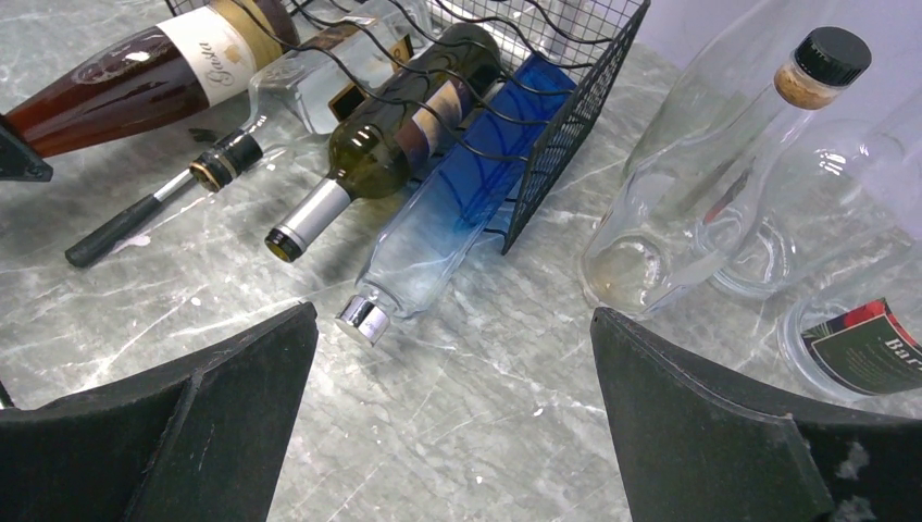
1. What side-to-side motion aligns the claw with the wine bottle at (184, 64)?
23.8 cm to the left, roughly.
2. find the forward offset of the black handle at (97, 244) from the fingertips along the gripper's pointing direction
17.6 cm ahead.
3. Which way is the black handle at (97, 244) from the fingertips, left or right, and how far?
It's 30.4 cm to the left.
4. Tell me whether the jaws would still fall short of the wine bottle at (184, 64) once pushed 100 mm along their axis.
yes
